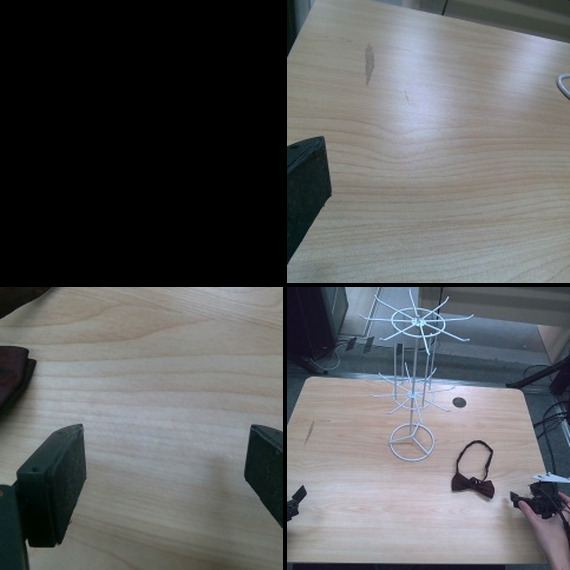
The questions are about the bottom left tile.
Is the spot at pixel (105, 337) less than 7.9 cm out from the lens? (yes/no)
No.

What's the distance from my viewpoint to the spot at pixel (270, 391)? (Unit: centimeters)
Approx. 13.0 cm.

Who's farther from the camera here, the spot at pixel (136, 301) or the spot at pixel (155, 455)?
The spot at pixel (136, 301).

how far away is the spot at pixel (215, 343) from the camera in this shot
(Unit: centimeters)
Approx. 13.8 cm.

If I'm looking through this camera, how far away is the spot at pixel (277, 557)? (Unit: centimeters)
Approx. 11.0 cm.

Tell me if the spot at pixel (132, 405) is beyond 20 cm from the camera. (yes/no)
No.

